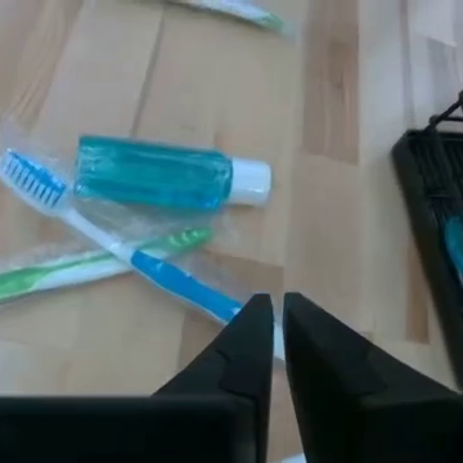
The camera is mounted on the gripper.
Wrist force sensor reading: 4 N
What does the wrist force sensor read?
4 N
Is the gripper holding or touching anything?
It doesn't clearly seem to be holding anything, though its fingertips are over the end of a blue and white toothbrush.
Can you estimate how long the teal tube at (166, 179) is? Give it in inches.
About 3 inches.
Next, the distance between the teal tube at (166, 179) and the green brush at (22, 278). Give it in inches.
About 3 inches.
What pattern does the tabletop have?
Wood grain in joined strips
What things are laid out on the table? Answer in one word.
Toiletries
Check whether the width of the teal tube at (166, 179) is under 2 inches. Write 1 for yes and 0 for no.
1
